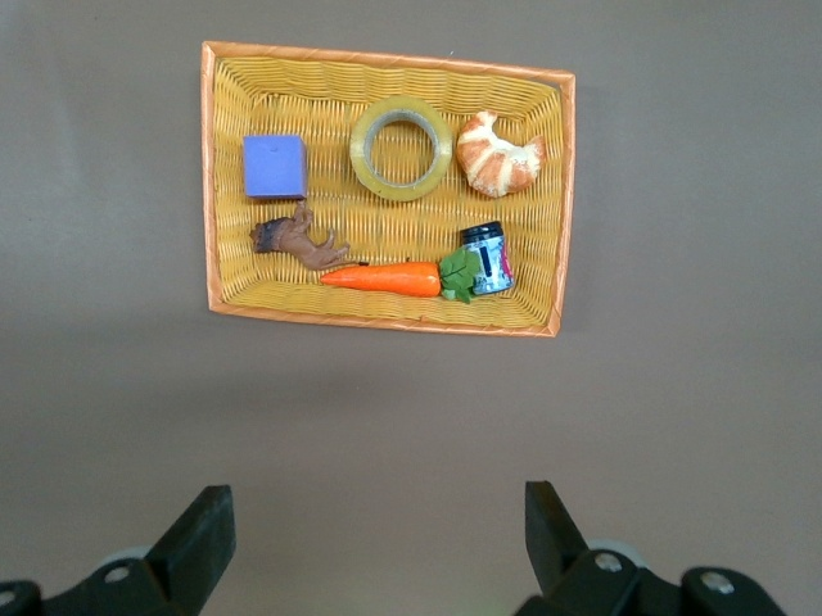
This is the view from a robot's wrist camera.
* **breadth of the tape (mm):** 110
* **the brown basket physical width (mm):** 393
* **the tape depth (mm):** 534
